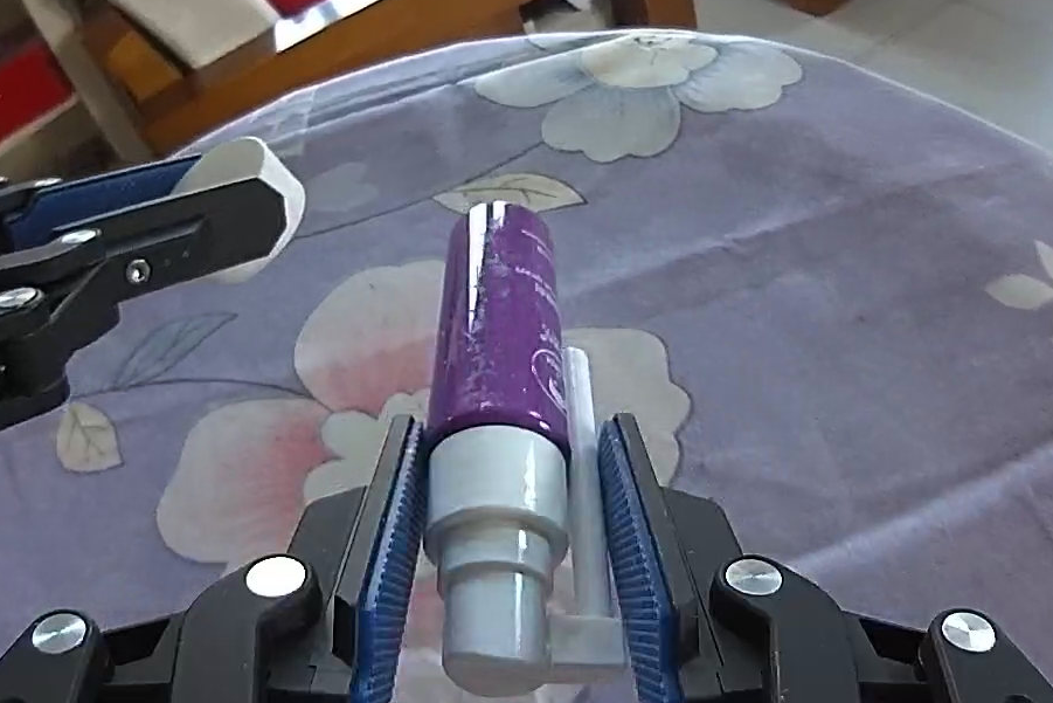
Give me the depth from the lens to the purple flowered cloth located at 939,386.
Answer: about 0.162 meters
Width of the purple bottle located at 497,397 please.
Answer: about 0.021 meters
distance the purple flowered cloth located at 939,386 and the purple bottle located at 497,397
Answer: about 0.126 meters
